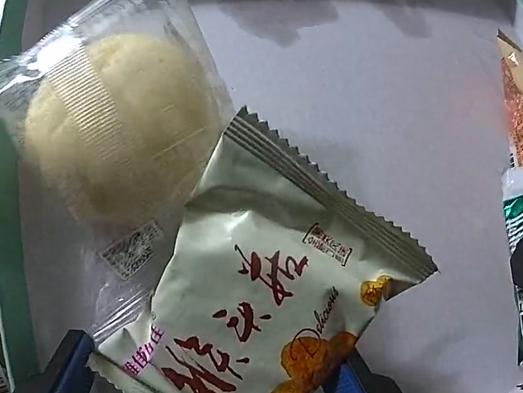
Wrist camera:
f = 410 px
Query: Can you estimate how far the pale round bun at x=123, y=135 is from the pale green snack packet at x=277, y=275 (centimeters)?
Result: 5.1 cm
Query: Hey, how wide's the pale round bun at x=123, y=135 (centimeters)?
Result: 5.2 cm
